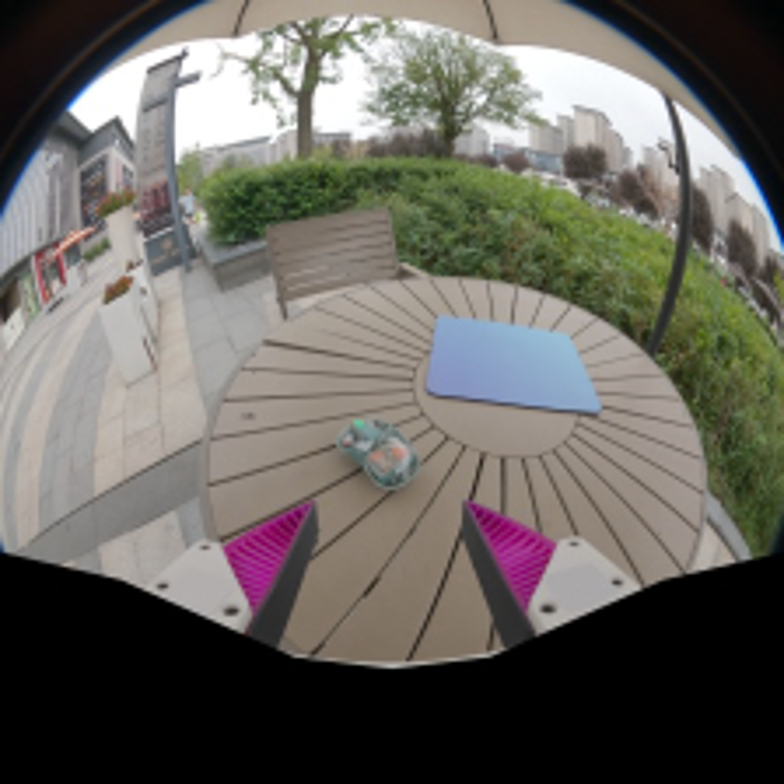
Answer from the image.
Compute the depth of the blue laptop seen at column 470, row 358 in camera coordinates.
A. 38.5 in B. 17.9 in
B. 17.9 in

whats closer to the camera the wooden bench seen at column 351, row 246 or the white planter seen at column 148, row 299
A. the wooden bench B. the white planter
A. the wooden bench

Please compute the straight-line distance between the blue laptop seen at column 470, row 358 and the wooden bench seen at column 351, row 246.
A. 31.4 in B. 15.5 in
A. 31.4 in

